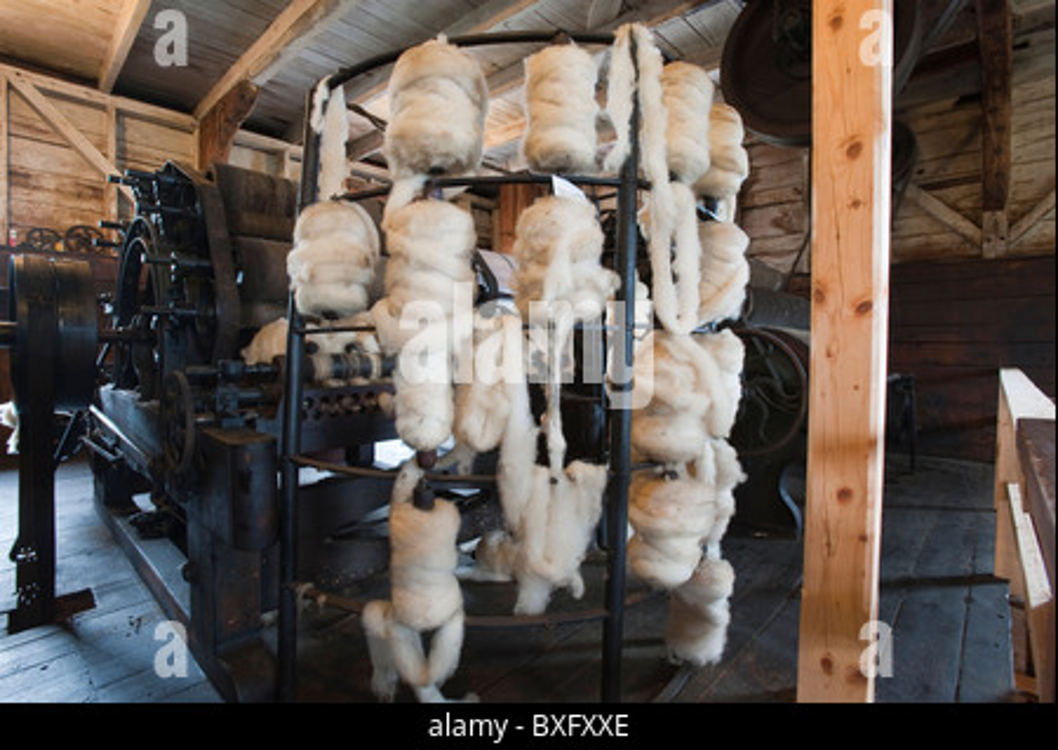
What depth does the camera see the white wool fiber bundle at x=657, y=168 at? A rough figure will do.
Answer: 1.5 meters
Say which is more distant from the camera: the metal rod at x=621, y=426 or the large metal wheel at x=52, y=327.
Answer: the large metal wheel
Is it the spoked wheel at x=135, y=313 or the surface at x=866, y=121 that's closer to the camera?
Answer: the surface at x=866, y=121
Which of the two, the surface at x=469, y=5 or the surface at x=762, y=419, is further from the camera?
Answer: the surface at x=469, y=5
